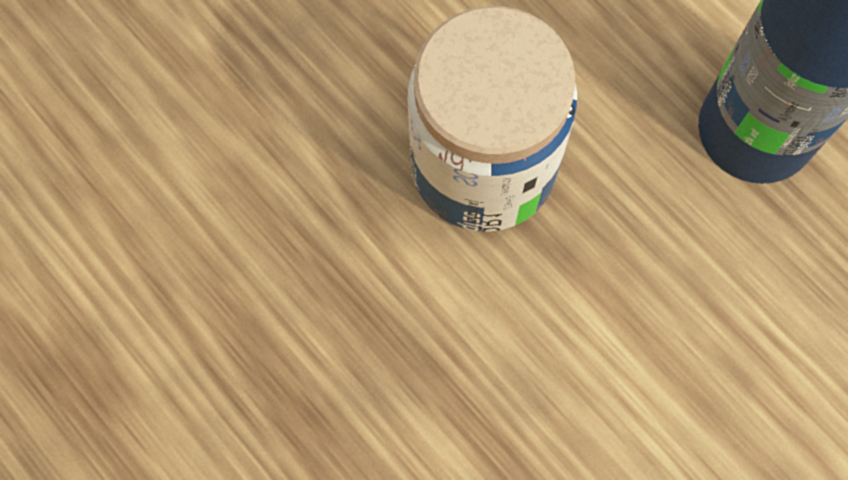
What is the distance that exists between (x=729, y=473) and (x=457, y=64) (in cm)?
22.8

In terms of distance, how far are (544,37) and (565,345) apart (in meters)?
0.153

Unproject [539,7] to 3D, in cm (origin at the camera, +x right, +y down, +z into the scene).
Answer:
(6.0, -12.2, 59.4)

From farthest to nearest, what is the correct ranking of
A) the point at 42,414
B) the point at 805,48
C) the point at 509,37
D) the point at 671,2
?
the point at 671,2 → the point at 42,414 → the point at 509,37 → the point at 805,48

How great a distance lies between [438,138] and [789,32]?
0.144 meters

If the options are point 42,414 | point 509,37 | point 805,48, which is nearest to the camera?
point 805,48

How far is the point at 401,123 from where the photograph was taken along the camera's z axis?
0.576 meters

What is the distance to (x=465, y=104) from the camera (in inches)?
18.30

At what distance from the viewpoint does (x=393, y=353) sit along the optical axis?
543 millimetres

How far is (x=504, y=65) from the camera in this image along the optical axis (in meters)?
0.470

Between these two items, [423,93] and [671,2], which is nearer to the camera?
[423,93]

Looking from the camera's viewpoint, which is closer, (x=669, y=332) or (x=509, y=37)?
(x=509, y=37)

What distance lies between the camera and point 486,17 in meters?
0.476

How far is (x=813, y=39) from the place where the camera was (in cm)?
43.3

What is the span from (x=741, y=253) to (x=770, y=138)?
67 mm

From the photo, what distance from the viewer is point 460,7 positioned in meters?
0.595

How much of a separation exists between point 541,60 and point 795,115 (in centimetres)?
11.3

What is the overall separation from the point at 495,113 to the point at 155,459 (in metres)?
0.227

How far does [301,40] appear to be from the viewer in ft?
1.936

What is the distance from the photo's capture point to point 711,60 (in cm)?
58.5

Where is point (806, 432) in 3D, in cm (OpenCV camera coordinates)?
(17.8, 9.0, 53.0)

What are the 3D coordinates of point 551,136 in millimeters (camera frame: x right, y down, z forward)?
(52, -43, 468)
